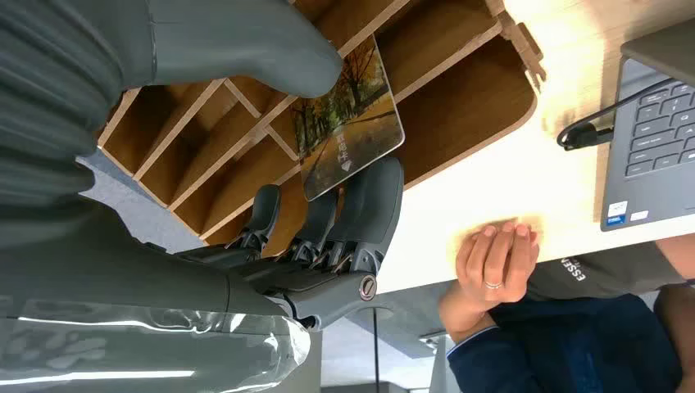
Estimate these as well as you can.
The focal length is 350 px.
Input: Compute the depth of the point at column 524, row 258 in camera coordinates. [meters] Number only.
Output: 0.370
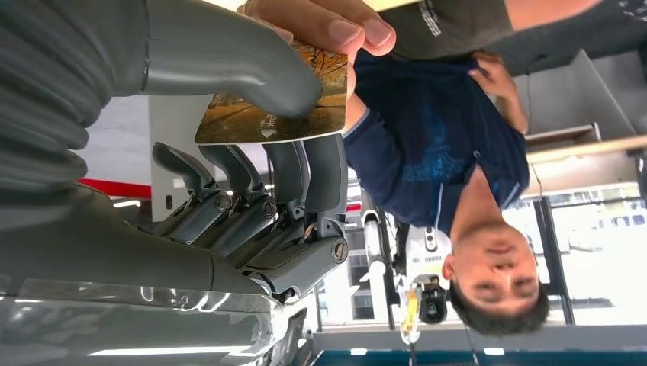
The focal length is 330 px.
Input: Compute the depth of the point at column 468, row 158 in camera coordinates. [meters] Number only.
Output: 0.684
